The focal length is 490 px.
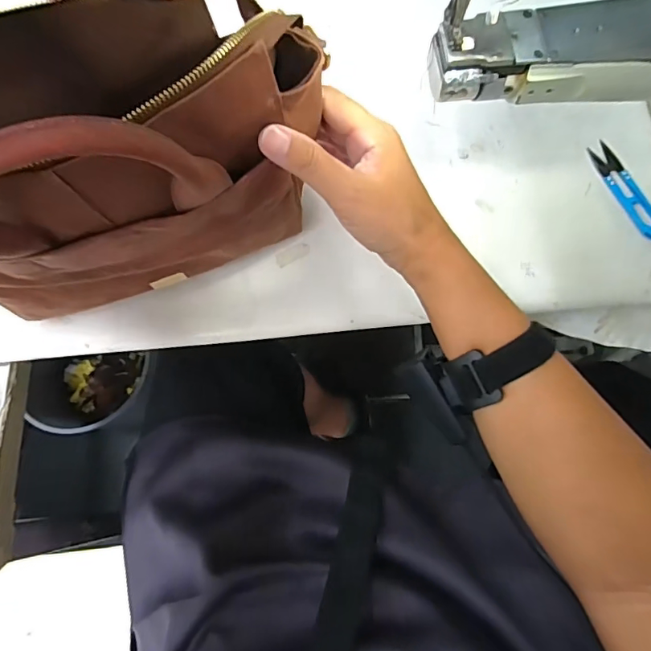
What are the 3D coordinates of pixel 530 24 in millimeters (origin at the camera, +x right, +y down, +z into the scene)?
(135, -200, 317)

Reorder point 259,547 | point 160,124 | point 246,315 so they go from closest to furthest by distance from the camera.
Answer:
point 160,124
point 246,315
point 259,547

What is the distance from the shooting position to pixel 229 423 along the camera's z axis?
1.740ft

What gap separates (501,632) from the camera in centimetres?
40.5

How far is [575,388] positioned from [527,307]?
4.80 inches

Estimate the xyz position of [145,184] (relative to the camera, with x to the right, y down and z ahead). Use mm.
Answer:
(-99, -78, 267)

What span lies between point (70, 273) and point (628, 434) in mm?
370

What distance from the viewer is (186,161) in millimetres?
223

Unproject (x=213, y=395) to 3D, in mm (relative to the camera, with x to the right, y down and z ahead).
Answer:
(-136, 84, 594)

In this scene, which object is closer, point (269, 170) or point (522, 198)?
point (269, 170)

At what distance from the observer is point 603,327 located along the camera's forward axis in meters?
0.447

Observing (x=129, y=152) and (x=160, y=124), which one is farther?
(x=160, y=124)

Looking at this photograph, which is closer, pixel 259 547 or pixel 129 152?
pixel 129 152

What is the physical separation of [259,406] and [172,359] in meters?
0.120

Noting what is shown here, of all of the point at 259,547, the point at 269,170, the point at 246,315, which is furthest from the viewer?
the point at 259,547

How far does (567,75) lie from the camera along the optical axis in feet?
1.048

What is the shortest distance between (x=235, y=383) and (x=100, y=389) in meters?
0.549

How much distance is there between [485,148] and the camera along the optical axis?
0.450 m

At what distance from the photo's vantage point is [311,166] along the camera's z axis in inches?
11.28

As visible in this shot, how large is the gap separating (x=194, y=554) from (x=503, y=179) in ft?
1.447

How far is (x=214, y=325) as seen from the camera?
0.408 metres

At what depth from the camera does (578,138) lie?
0.451 meters

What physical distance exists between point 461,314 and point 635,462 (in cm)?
13.3
